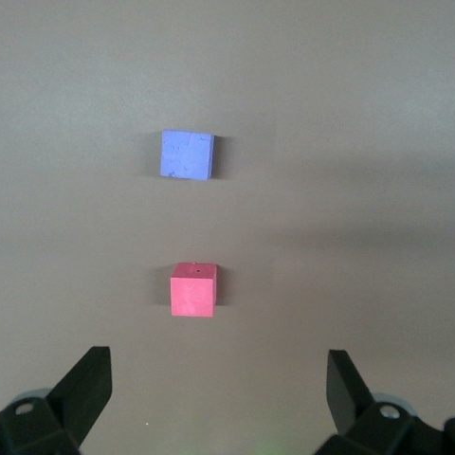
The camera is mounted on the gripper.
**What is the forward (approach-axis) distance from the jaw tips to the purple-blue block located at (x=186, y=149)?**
31.6 centimeters

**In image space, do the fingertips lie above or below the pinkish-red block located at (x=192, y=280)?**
Below

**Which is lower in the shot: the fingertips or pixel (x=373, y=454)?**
Pixel (x=373, y=454)

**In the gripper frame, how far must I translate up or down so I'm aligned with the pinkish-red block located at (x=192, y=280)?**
Down: 3.6 centimeters

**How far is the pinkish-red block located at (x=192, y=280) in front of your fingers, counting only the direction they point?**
34.6 centimeters

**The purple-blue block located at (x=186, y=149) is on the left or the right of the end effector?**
Left

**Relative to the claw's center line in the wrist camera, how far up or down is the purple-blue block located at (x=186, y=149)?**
Up: 14.0 centimeters

